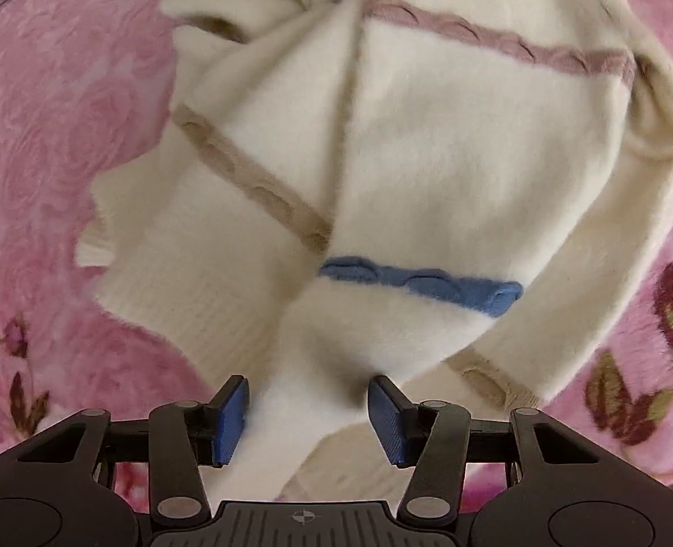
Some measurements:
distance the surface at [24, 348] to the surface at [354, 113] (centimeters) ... 33.2
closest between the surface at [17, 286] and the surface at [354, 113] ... surface at [354, 113]
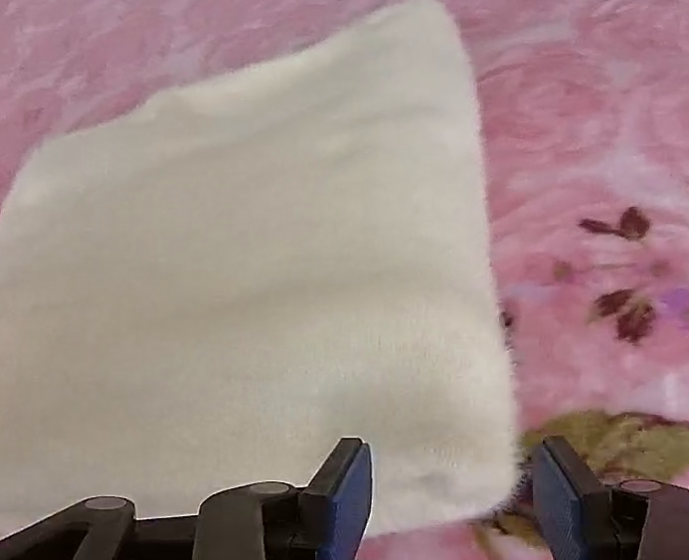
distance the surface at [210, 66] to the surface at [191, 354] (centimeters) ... 36.6
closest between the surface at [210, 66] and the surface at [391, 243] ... surface at [391, 243]
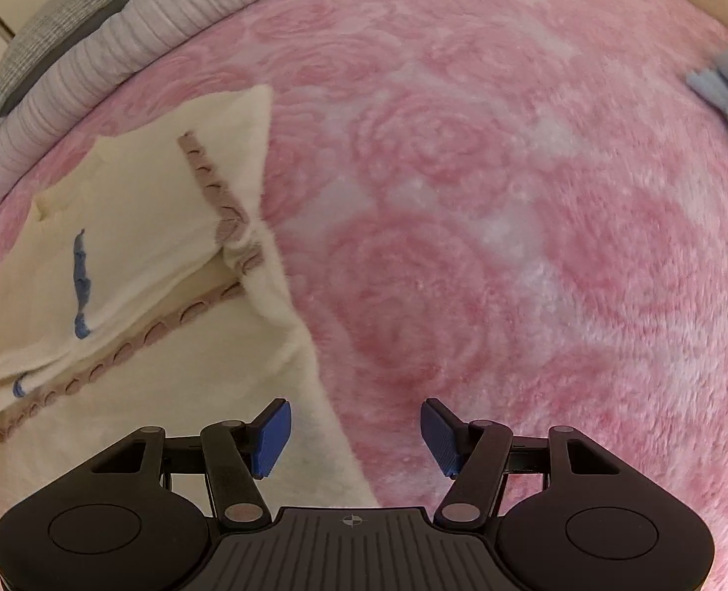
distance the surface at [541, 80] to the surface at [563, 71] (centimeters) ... 2.8
